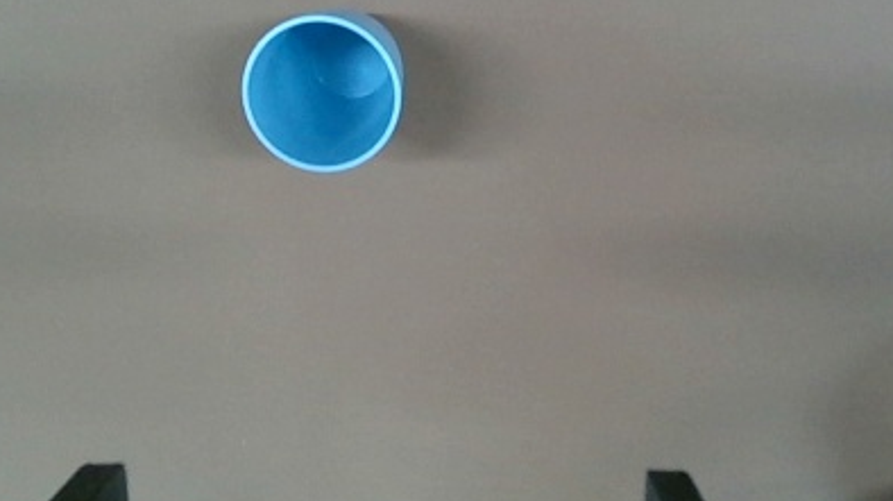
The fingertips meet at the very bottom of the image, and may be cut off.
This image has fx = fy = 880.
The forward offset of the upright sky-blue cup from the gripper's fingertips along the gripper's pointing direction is 14.6 inches.
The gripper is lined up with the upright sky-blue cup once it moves 2.5 inches left and 2.5 inches up.
